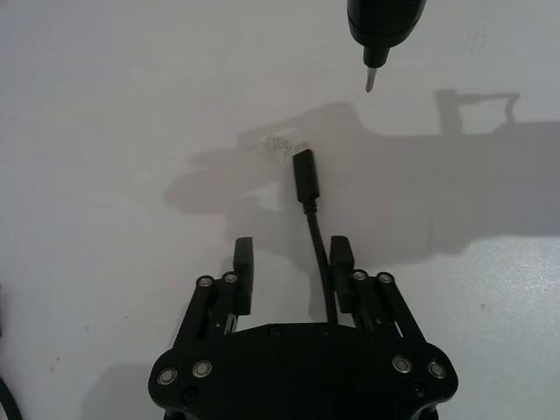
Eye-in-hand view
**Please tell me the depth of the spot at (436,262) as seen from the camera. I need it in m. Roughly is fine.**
about 0.16 metres

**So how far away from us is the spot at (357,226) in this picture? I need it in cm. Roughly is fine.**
about 18 centimetres

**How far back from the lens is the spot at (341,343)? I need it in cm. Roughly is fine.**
about 10 centimetres

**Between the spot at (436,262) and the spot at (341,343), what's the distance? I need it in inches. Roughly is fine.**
about 3 inches

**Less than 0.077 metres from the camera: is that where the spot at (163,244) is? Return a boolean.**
false

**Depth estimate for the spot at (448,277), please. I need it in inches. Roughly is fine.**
about 6 inches

